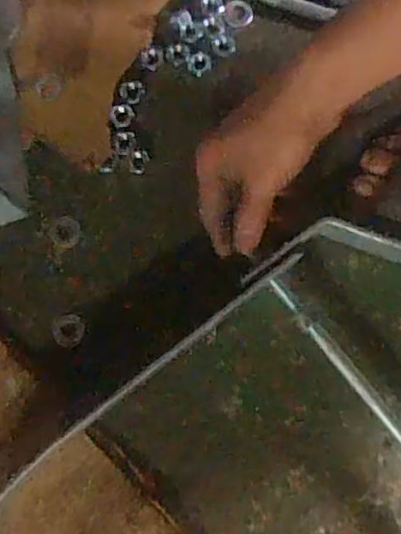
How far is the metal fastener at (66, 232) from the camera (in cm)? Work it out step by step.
Edge pixels: (48, 232), (81, 232)
True size ≈ 2.7 cm
Size in pixels = 81 - 48 = 33 px
Focal length ≈ 600 px
Distance from the camera = focal length · true size / size in pixels = 600 · 2.7 / 33 = 49.1 cm
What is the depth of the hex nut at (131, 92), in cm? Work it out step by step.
Edge pixels: (118, 92), (144, 92)
True size ≈ 2.2 cm
Size in pixels = 144 - 118 = 26 px
Distance from the camera = focal length · true size / size in pixels = 600 · 2.2 / 26 = 50.8 cm
